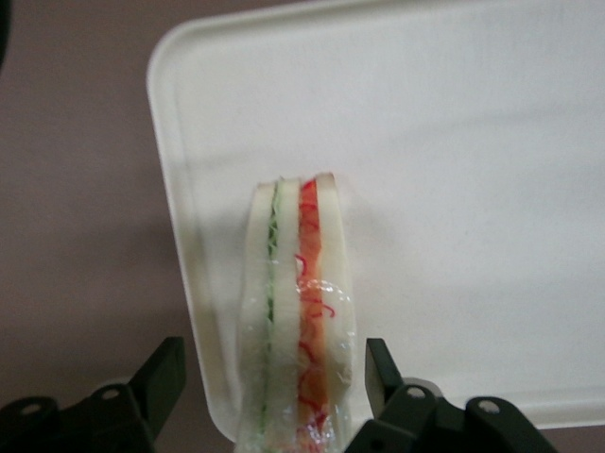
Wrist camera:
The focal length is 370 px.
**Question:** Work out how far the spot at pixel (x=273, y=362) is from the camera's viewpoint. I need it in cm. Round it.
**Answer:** 15 cm

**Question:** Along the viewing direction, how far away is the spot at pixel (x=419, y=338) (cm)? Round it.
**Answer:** 24 cm

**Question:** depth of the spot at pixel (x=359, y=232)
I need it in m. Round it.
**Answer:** 0.23 m

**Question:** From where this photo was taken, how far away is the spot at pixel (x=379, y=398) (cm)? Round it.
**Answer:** 12 cm

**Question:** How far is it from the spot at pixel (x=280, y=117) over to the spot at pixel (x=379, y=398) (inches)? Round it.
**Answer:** 6 in

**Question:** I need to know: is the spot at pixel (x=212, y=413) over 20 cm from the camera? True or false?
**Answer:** True

